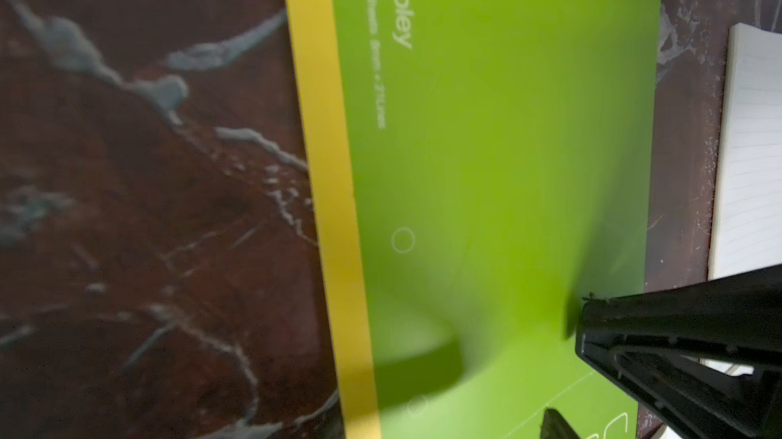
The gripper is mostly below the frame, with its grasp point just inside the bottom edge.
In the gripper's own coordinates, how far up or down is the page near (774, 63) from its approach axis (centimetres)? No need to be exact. up: 8 centimetres
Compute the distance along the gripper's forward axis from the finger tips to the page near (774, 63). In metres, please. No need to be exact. 0.18 metres
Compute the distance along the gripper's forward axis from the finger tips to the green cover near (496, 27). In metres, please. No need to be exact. 0.06 metres
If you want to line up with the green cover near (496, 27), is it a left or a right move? right
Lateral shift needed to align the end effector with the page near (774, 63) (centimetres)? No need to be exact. right: 21 centimetres
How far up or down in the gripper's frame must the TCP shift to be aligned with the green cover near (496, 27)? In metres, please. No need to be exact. up: 0.09 metres
